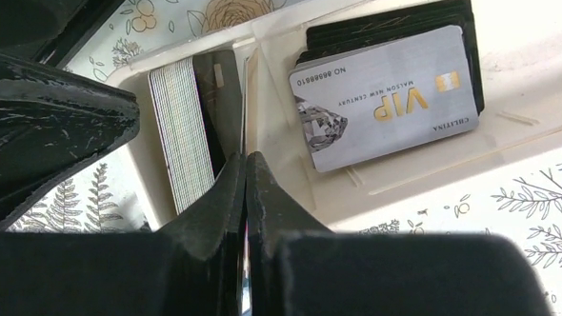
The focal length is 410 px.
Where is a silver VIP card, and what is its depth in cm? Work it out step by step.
Location: (383, 98)
Endpoints: (301, 121), (469, 77)
Size in pixels = √((469 − 301)² + (121 − 77)²) = 174 px
True size ≈ 8.6 cm
Distance from the camera = focal length × true size ÷ size in pixels = 410 × 8.6 ÷ 174 = 20.3 cm
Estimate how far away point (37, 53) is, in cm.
17.2
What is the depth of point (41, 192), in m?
0.107
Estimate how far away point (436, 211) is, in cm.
23.3
